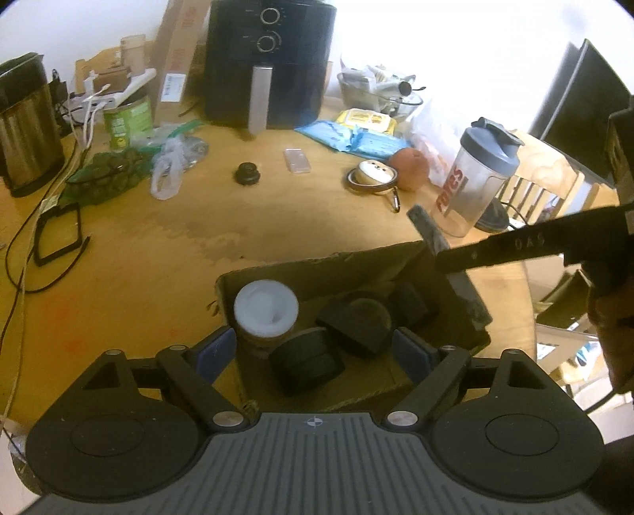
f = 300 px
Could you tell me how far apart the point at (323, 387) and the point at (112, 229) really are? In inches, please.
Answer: About 13.3 inches.
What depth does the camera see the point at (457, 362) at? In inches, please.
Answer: About 3.5 inches.
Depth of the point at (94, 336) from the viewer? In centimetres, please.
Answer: About 24.6 centimetres.
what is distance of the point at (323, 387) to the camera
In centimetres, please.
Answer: About 26.4 centimetres.
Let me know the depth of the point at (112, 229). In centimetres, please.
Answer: About 33.5 centimetres.
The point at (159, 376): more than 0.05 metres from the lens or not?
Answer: Yep.
